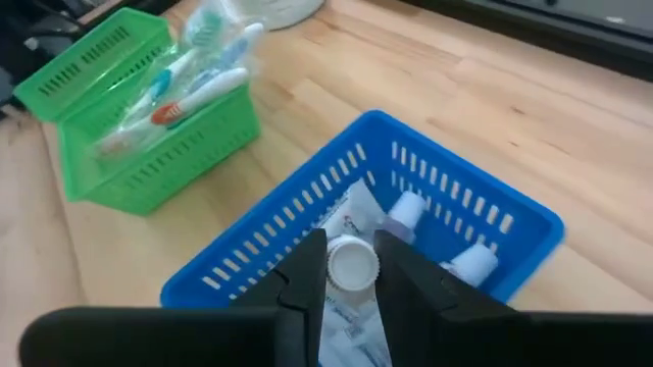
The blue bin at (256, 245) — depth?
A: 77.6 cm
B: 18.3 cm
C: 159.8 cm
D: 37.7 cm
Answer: B
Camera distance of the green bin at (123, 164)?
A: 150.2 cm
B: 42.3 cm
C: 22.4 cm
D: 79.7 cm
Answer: C
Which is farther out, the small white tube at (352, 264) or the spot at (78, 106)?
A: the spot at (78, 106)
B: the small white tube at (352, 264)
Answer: A
